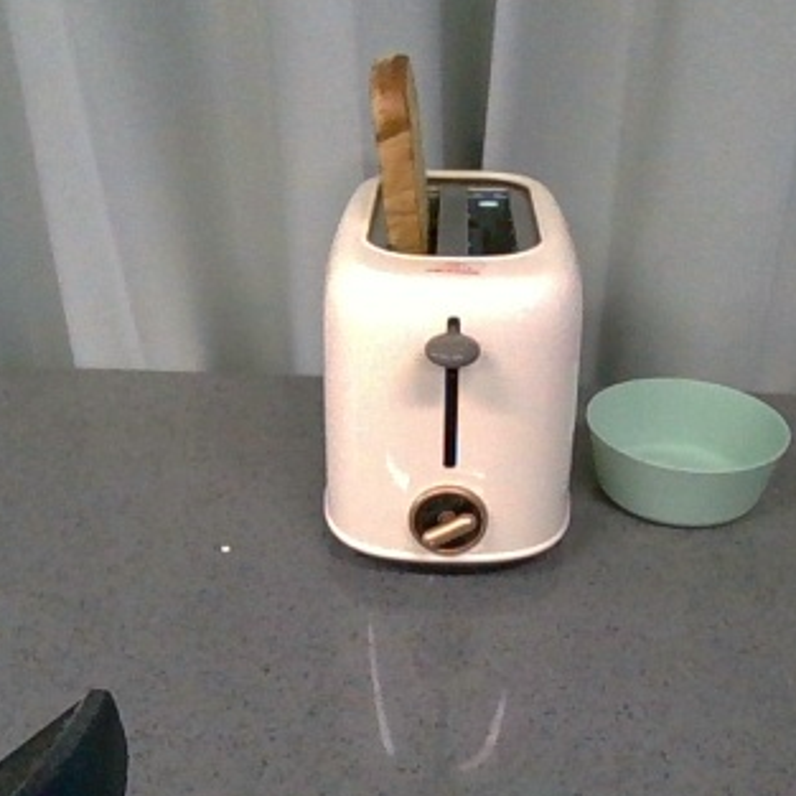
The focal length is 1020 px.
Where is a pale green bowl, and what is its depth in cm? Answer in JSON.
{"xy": [687, 448], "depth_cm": 66.7}
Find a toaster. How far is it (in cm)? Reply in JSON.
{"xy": [456, 342], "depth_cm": 45.4}
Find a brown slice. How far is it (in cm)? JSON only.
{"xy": [392, 92], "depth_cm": 49.1}
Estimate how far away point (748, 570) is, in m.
0.56
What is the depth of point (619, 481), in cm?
59.2
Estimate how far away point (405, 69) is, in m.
0.51
